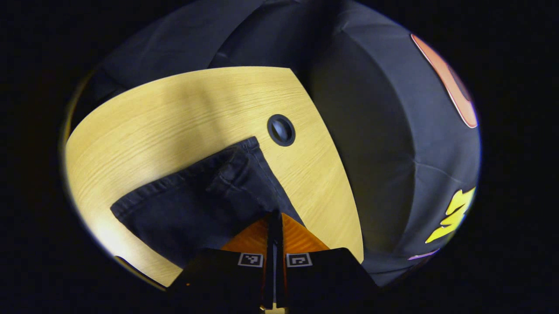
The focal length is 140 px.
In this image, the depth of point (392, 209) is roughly 0.27 m.
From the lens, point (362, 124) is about 0.24 m away.
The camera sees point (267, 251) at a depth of 0.07 m.
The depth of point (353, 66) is 0.17 m.
